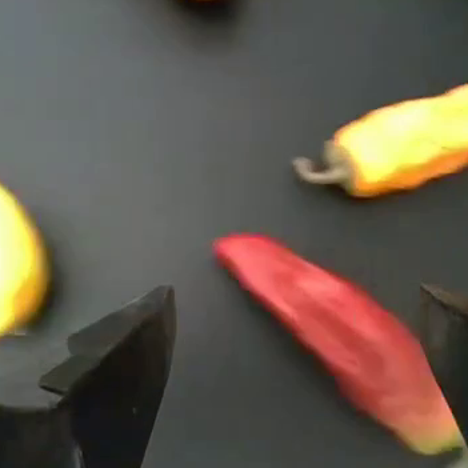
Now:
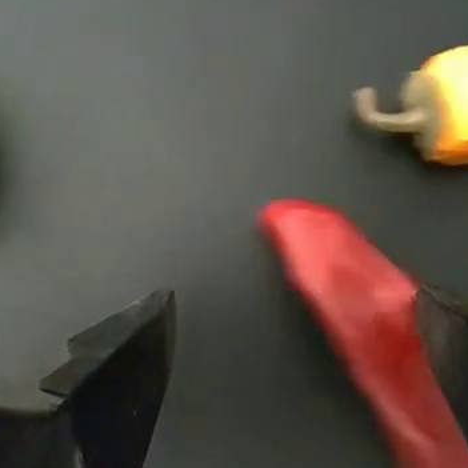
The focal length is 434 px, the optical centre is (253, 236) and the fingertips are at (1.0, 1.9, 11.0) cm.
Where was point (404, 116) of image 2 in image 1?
[330, 172]
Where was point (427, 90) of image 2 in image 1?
[341, 152]
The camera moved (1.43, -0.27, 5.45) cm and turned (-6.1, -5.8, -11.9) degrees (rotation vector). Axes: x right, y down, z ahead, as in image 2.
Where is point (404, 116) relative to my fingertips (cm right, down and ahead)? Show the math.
Same point in image 1: (330, 172)
Lens distortion: small
Corrected for the turn = (330, 172) rotated by (6.1, 5.8, 11.9) degrees = (395, 145)
Shift in y = 145 − 116 = 29 px
Pixels from centre = 145 − 236 = -91 px
Depth = (focal length × move down − pixels from centre × move ahead) / shift = (434 × (-0.27) − (-91) × 5.45) / 29 = (-117.18 − (-495.95)) / 29 = 378.77 / 29 = 13.1 cm
Right of the camera = (x − centre x) × depth / focal length = (404 − 253) × 13.1 / 434 = 4.6 cm
Down from the camera = (y − centre y) × depth / focal length = (116 − 236) × 13.1 / 434 = -3.6 cm
From the fingertips = (right, down, depth) − fingertips = (4.6, -3.6, 13.1) − (1.0, 1.9, 11.0) = (3.6, -5.5, 2.1) cm
If I closed now, would that point be between the fingertips? no
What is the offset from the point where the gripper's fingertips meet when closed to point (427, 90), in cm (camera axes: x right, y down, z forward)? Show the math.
Same point in image 1: (341, 152)
Lens distortion: small
Corrected for the turn = (341, 152) rotated by (6.1, 5.8, 11.9) degrees = (412, 126)
Shift in y = 126 − 90 = 36 px
Pixels from centre = 126 − 236 = -110 px
Depth = (focal length × move down − pixels from centre × move ahead) / shift = (434 × (-0.27) − (-110) × 5.45) / 36 = (-117.18 − (-599.5)) / 36 = 482.32 / 36 = 13.4 cm
Right of the camera = (x − centre x) × depth / focal length = (427 − 253) × 13.4 / 434 = 5.4 cm
Down from the camera = (y − centre y) × depth / focal length = (90 − 236) × 13.4 / 434 = -4.5 cm
From the fingertips = (right, down, depth) − fingertips = (5.4, -4.5, 13.4) − (1.0, 1.9, 11.0) = (4.4, -6.4, 2.4) cm
If I closed now, would that point be between the fingertips? no
